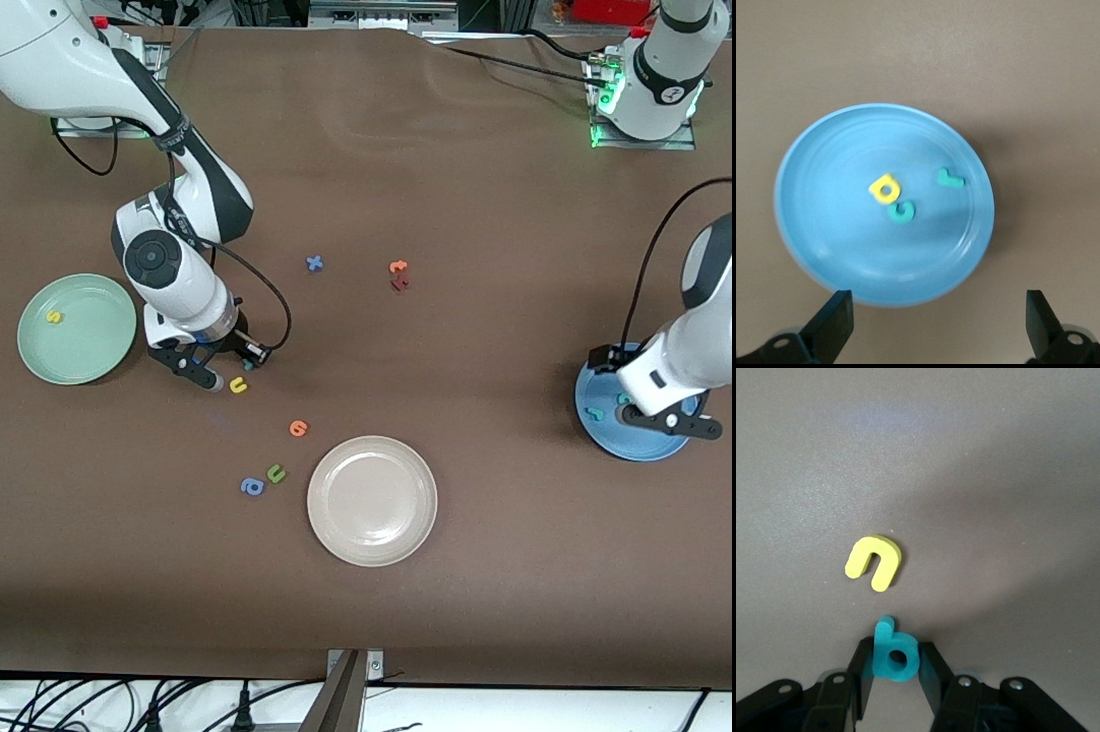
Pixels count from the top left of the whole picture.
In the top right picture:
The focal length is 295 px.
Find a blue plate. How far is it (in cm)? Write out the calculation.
Location: (828, 227)
Edges: (782, 161), (987, 246)
Span in the image = sqrt((987 - 782)**2 + (246 - 161)**2) = 222 px
Physical span ~ 19.9 cm
Depth = focal length * physical span / span in the image = 295 * 19.9 / 222 = 26.4 cm
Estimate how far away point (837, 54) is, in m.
0.252
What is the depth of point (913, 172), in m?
0.278
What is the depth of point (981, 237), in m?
0.283
